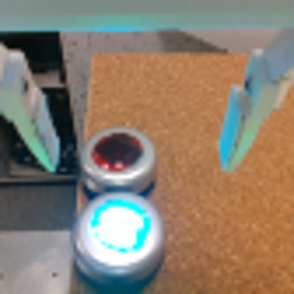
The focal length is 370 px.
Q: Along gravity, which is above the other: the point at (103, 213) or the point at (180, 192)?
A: The point at (103, 213).
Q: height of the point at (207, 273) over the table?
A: Approx. 0 millimetres.
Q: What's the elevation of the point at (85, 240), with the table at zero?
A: Approx. 39 millimetres.
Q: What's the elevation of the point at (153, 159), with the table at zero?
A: Approx. 36 millimetres.
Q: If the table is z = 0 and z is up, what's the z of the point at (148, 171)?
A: Approx. 33 millimetres.
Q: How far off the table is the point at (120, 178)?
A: Approx. 36 millimetres.
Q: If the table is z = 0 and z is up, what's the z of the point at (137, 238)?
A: Approx. 39 millimetres.
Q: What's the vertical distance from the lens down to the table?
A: Approx. 274 millimetres.
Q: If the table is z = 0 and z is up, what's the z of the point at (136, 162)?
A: Approx. 38 millimetres.
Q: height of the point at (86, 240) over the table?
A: Approx. 39 millimetres.
